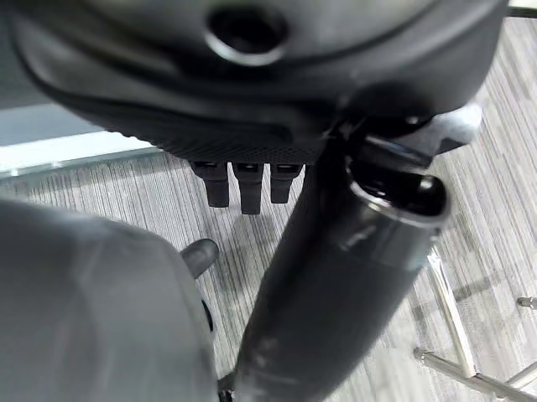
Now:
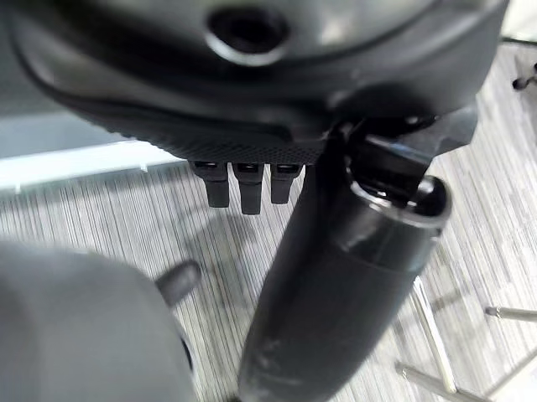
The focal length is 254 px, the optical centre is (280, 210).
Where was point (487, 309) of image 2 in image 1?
[519, 300]
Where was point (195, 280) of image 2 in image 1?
[213, 257]
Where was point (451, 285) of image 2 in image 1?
[480, 273]
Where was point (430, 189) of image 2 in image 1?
on the gripper
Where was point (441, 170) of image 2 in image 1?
[472, 151]
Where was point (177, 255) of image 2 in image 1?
[196, 234]
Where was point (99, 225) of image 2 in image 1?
[126, 204]
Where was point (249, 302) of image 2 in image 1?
hidden
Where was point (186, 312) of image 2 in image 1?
[206, 288]
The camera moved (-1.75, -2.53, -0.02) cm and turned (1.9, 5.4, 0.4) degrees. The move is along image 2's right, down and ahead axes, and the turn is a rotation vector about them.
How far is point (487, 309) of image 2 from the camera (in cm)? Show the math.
Match in image 1: (519, 300)
Lens distortion: small
Without the rotation = (519, 300) rotated by (-1.9, -5.4, -0.4) degrees = (480, 301)
Shift in y = 301 − 309 = -8 px, too small to triangulate
Depth ≈ 74.3 cm
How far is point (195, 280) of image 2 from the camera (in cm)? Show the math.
Match in image 1: (213, 257)
Lens distortion: small
Without the rotation = (213, 257) rotated by (-1.9, -5.4, -0.4) degrees = (186, 268)
Shift in y = 268 − 280 = -12 px
Pixels from centre = 268 − 210 = 58 px
Depth = (focal length × move down − pixels from centre × move ahead) ÷ shift = (254 × (-2.53) − 58 × (-0.02)) ÷ (-12) = (-642.62 − (-1.16)) ÷ (-12) = -641.46 ÷ (-12) = 53.5 cm
